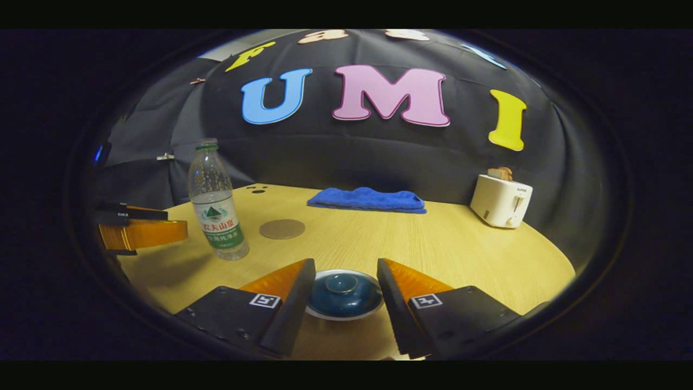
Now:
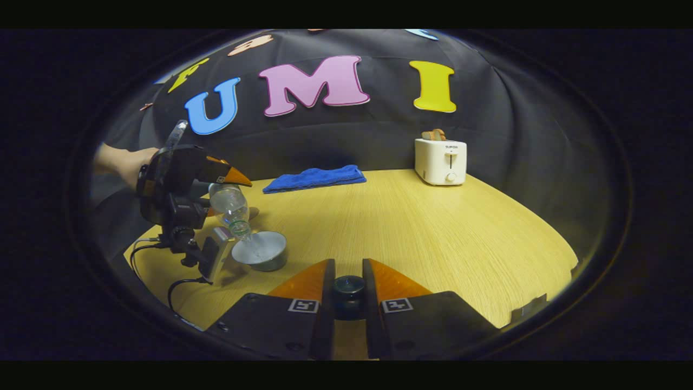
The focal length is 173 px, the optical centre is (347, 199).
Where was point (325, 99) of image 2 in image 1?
[403, 114]
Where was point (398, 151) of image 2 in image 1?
[458, 185]
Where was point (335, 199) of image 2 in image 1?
[402, 228]
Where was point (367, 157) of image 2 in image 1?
[425, 185]
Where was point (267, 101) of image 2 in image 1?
[339, 101]
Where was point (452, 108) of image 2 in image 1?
[520, 147]
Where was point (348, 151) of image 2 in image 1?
[409, 175]
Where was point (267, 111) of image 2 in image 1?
[336, 113]
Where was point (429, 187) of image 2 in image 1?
[488, 227]
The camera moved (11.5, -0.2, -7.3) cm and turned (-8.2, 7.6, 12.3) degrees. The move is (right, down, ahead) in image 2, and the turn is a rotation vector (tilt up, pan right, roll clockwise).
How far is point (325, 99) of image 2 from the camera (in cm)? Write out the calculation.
In image 1: (403, 114)
Lens distortion: too large to triangulate
Depth by eye: about 51.4 cm
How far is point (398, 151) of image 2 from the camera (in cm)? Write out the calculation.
In image 1: (458, 185)
Lens distortion: too large to triangulate
Depth by eye: about 64.0 cm
